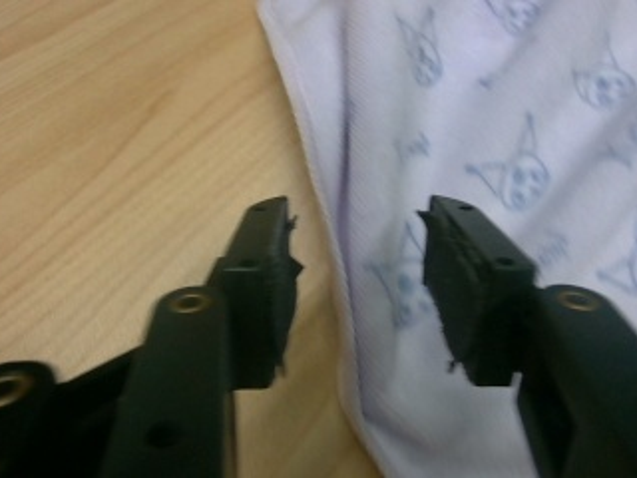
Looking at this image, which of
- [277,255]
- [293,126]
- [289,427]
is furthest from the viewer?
[293,126]

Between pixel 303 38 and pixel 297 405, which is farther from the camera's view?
pixel 303 38

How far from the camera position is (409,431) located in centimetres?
9.8

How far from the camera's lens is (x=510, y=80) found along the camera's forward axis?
15.1cm

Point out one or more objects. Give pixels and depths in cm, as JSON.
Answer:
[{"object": "cloth", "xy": [552, 120], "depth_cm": 14.2}]

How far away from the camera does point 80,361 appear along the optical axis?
12.2 cm

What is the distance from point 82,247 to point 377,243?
9.1cm

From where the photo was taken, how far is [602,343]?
0.061m

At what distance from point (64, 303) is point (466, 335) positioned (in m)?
0.113

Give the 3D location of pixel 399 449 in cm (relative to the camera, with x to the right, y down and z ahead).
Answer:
(1.8, 4.8, 9.7)

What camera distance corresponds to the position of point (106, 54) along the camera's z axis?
16.6 centimetres

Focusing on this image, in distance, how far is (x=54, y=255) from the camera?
0.440 ft

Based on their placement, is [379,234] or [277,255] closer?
[277,255]

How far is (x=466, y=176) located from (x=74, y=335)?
126 mm

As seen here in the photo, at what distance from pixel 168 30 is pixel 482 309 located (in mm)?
161

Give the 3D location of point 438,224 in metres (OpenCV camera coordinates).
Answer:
(0.026, -0.003, 0.094)

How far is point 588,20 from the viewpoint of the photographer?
0.535 ft

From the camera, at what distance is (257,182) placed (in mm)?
144
